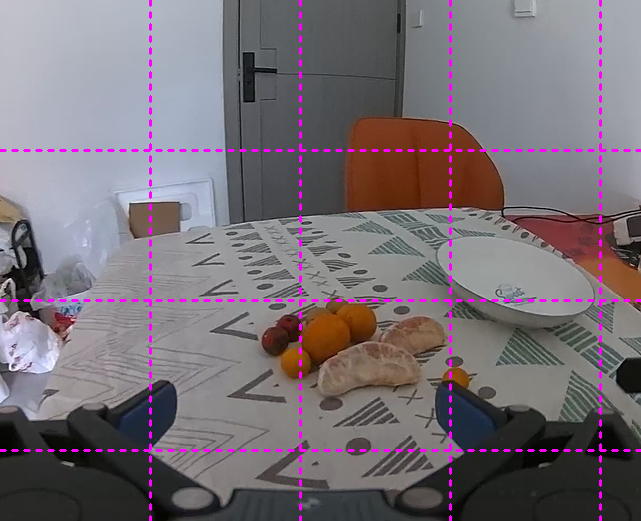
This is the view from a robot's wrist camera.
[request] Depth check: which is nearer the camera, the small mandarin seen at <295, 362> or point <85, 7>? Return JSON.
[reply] {"answer": "small mandarin seen at <295, 362>"}
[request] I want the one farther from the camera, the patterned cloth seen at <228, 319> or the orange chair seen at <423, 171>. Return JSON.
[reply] {"answer": "orange chair"}
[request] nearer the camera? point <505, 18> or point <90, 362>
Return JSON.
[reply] {"answer": "point <90, 362>"}
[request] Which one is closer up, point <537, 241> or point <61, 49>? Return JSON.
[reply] {"answer": "point <537, 241>"}
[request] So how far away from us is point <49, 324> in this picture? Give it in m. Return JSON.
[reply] {"answer_m": 1.407}
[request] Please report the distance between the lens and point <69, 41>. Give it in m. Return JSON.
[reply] {"answer_m": 1.265}
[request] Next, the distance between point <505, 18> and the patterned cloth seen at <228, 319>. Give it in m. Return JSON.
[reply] {"answer_m": 1.404}
